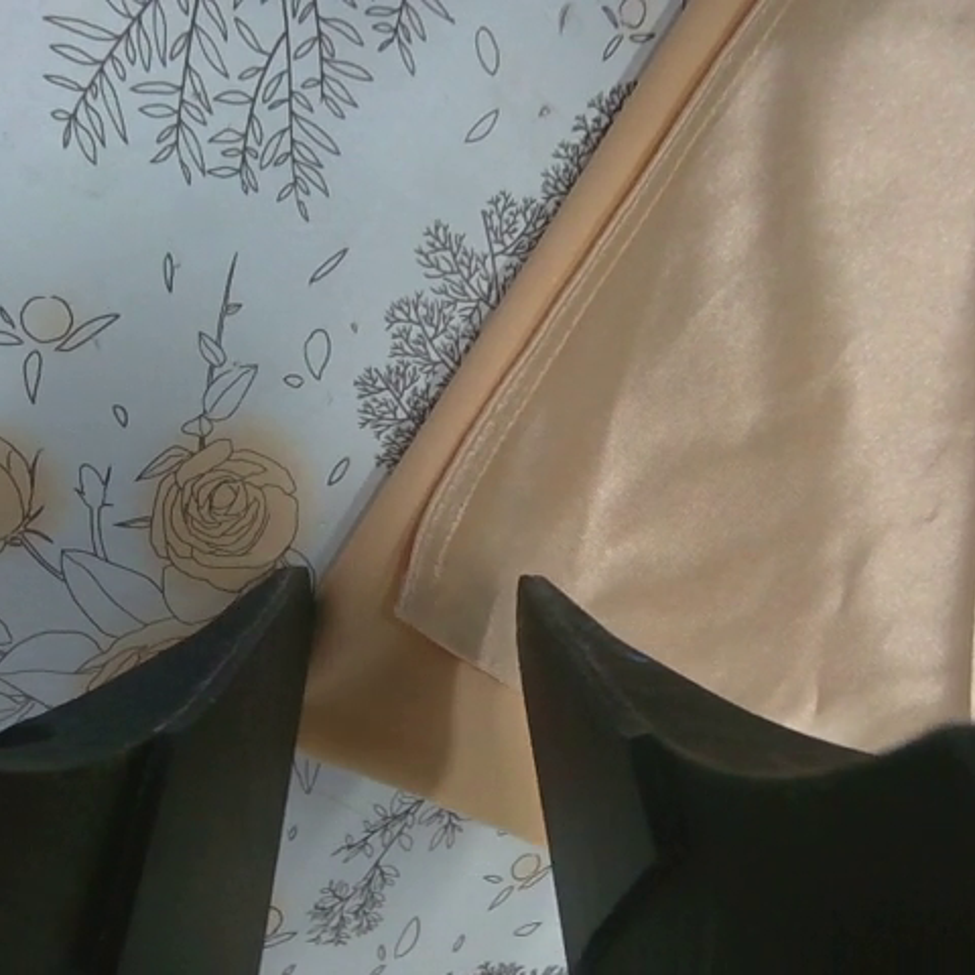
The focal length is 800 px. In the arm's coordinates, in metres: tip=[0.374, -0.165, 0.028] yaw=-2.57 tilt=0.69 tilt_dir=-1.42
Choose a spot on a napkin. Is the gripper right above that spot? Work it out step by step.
Napkin: at (762, 407)
Spot straight below the gripper: (404, 582)
Gap right in the picture ≈ 0.085 m
Gap up in the picture ≈ 0.030 m
Picture right, in the arm's axes = (cos(yaw), sin(yaw)) = (cos(-2.57), sin(-2.57)) = (-0.841, -0.541)
Picture up, in the arm's axes = (-sin(yaw), cos(yaw)) = (0.541, -0.841)
Move = gap right · picture right + gap up · picture up = 0.085 · (-0.841, -0.541) + 0.030 · (0.541, -0.841) = (-0.055, -0.071) m
New position = tip + move = (0.374, -0.165) + (-0.055, -0.071) = (0.319, -0.236) m
Distance to move = √((-0.055)² + (-0.071)²) = 0.090 m
Lined up (within 0.02 m)? 0.090 ≥ 0.02, so no
